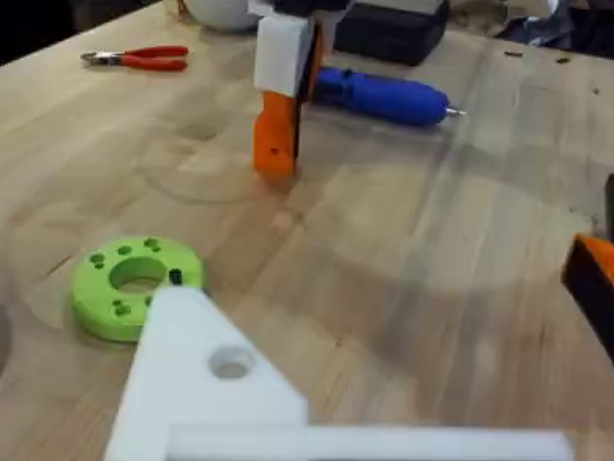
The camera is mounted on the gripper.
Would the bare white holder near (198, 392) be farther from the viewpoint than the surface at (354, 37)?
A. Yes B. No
B.
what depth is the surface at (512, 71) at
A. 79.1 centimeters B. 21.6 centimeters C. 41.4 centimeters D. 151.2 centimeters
A.
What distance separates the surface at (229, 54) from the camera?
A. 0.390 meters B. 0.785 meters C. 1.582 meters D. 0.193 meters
B.
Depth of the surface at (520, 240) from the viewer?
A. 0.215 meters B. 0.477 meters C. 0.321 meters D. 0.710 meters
B.
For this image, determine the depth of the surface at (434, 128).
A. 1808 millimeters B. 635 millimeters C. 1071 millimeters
B.
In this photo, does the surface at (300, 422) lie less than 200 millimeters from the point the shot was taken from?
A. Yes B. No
A.
